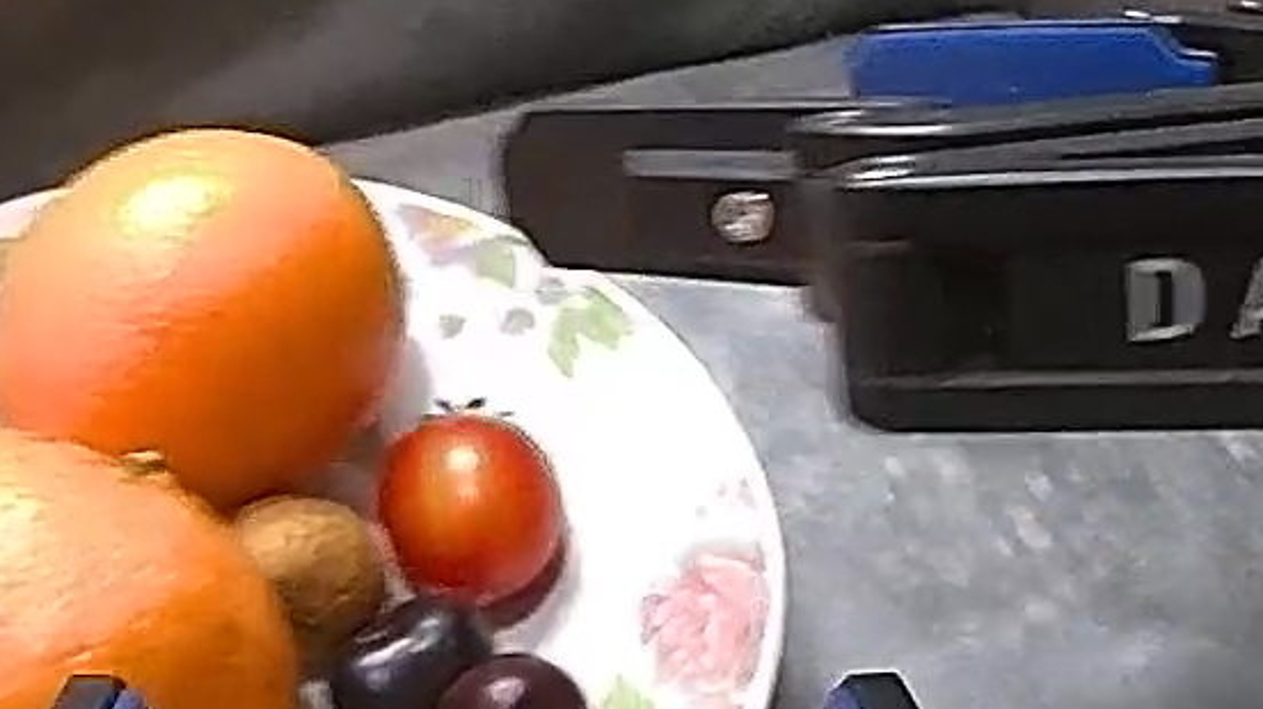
**To drag a selection box from the center of the red tomato at (467, 499) to the center of the dark plum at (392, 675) in top-origin pixel coordinates, would the y displacement be negative or positive?**
positive

**Suppose the dark plum and a cup placed at the exact middle of the image trade positions. Which way does the dark plum travel, left or right?**
right

**Would lifting the dark plum straight up in the picture leave it on the left side of the image?**
yes

